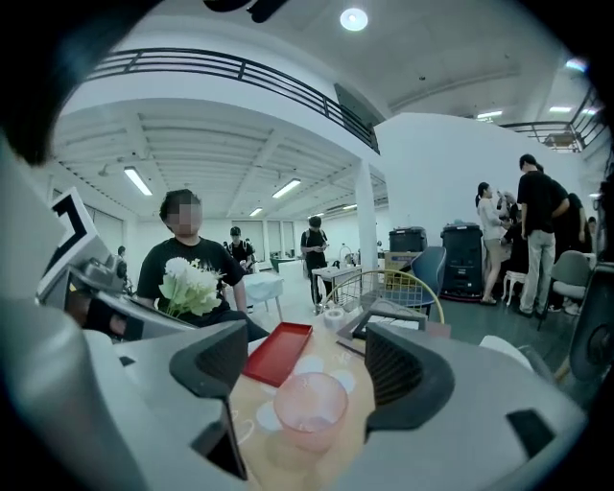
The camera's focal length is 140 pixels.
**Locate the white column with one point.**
(363, 216)

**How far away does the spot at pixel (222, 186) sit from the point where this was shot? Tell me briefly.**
Around 3.17 m.

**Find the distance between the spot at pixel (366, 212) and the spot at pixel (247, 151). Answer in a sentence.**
It comes to 2.28 m.

